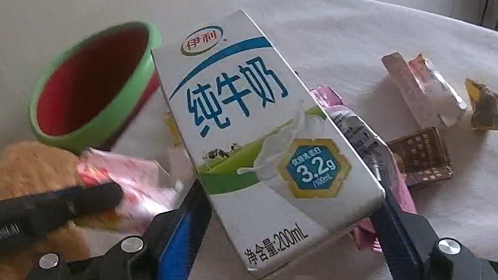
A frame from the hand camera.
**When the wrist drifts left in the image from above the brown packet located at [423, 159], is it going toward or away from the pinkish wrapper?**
toward

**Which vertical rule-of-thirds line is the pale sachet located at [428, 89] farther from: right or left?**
left

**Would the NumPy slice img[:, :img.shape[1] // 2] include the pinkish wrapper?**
yes

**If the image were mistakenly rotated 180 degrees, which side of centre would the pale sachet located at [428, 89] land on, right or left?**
left

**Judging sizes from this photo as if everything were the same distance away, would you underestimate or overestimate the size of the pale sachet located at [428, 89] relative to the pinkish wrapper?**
underestimate

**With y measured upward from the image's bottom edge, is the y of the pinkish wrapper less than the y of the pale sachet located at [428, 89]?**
yes

